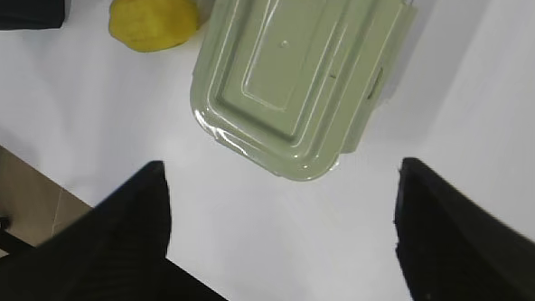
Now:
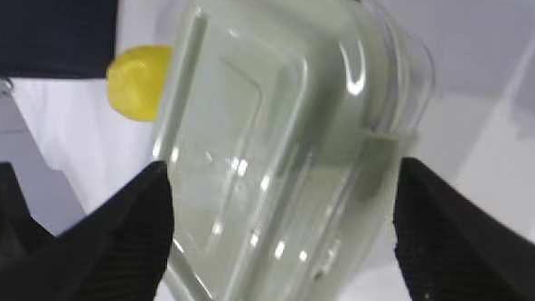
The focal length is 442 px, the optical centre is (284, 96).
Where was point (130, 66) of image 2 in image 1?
[146, 0]
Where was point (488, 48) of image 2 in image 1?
out of view
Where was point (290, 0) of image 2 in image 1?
out of view
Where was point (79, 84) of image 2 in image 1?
[7, 40]
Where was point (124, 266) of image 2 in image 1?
on the gripper
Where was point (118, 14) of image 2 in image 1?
out of view
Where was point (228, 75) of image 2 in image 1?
out of view
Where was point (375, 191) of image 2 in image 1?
[399, 42]
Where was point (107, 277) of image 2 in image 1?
on the gripper
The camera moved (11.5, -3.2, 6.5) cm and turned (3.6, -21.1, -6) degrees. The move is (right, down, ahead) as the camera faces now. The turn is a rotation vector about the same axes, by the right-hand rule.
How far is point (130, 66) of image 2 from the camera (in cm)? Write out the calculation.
Match in image 1: (146, 0)
Lens distortion: small
Corrected for the turn = (146, 0) rotated by (-3.6, 21.1, 6) degrees = (322, 27)
Parallax in x = 322 - 130 = 192 px
Pixels from centre = 322 - 284 = 38 px
Depth = (focal length * move right - pixels from centre * move ahead) / parallax = (442 * 11.5 - 38 * 6.5) / 192 = (5083 - 247) / 192 = 4836 / 192 = 25.2 cm
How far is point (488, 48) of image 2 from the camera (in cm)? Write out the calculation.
Match in image 1: out of view, so can't triangulate
Estimated depth ~ 15.1 cm
